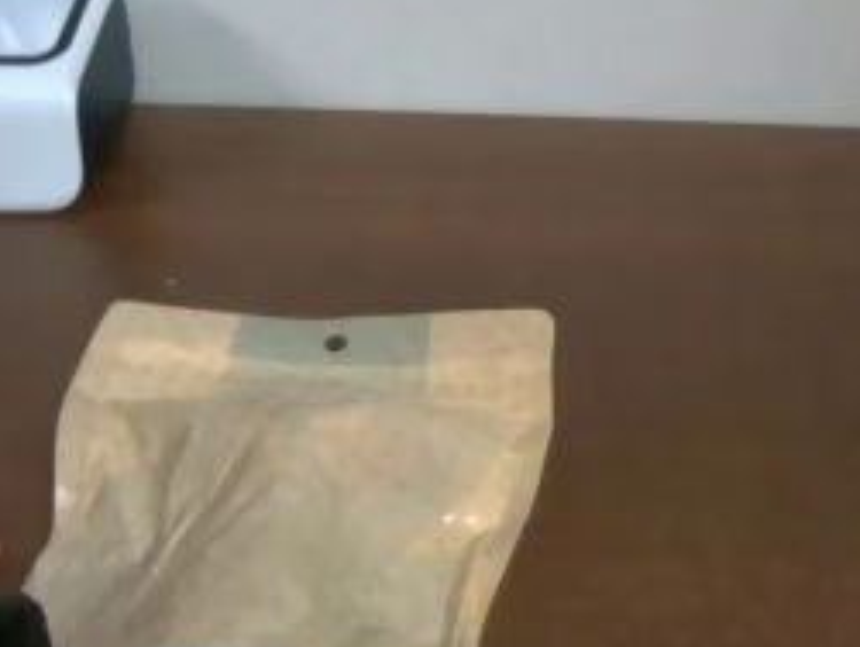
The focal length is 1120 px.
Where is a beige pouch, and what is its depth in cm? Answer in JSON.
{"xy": [297, 455], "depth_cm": 32.9}
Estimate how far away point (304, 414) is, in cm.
34.8
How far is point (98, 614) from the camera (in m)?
0.297
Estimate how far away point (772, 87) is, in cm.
63.6
